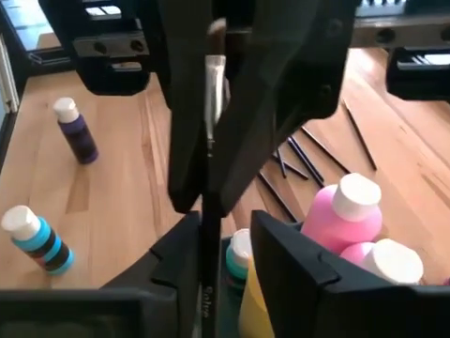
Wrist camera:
Which side of the shaft located at (215,79), right or left, should a spoon go if it must sit between the shaft located at (215,79) and the purple bottle located at (79,132) in the picture? left
From the camera's view, the space between the purple bottle located at (79,132) and the shaft located at (215,79) lies on which side of the purple bottle located at (79,132), left or right? right
If they were matching objects, which would take up fewer pixels in this wrist-camera shot, the thin paintbrush located at (210,272) or the purple bottle located at (79,132)? the purple bottle
